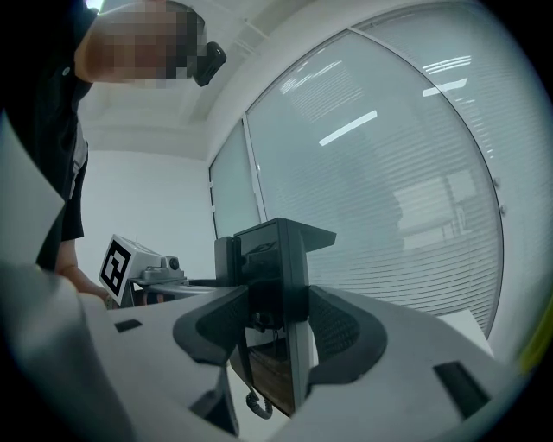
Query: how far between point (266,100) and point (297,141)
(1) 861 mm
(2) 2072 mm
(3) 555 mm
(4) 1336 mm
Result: (3) 555 mm
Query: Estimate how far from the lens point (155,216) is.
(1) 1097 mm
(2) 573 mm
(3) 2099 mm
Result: (1) 1097 mm
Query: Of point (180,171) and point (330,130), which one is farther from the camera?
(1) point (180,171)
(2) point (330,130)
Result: (1) point (180,171)
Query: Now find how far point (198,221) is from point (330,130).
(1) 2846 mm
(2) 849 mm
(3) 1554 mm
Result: (3) 1554 mm
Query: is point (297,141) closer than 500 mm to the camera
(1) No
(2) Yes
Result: (1) No
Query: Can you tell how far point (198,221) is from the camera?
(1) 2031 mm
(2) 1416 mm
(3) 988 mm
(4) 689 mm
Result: (2) 1416 mm
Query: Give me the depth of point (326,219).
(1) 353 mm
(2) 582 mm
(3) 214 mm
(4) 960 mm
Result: (2) 582 mm
